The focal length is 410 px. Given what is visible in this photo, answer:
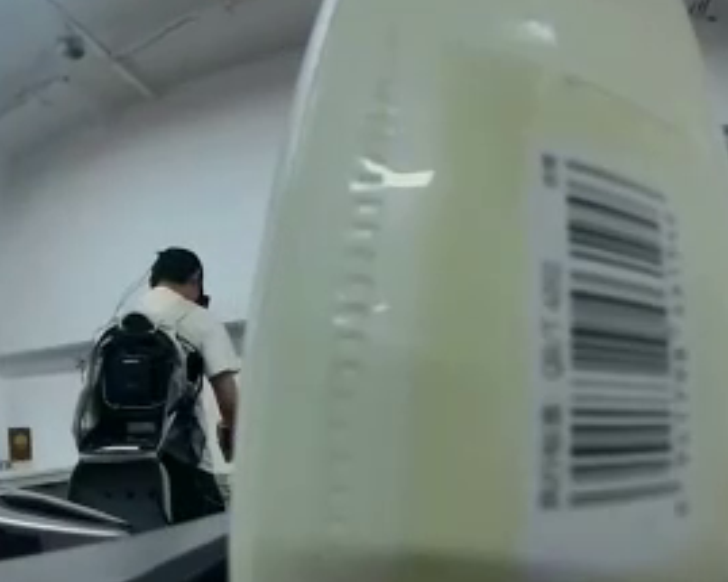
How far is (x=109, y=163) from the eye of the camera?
2681mm

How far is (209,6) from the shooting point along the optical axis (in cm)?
202.1

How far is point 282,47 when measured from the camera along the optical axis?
2.331 m

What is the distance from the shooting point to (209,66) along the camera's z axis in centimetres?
244.2

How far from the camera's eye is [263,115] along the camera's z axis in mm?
2268

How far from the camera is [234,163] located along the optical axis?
2.256 m

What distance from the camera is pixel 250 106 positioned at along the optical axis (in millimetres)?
2321

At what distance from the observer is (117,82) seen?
8.261ft

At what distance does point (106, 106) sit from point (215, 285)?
71.49 inches

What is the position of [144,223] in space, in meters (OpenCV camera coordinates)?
(-1.316, -0.404, 2.403)

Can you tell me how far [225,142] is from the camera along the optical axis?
231.8 cm

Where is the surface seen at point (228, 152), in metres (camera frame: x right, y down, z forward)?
(-0.777, -0.771, 2.290)

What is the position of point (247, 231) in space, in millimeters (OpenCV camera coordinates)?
(-597, -303, 2118)
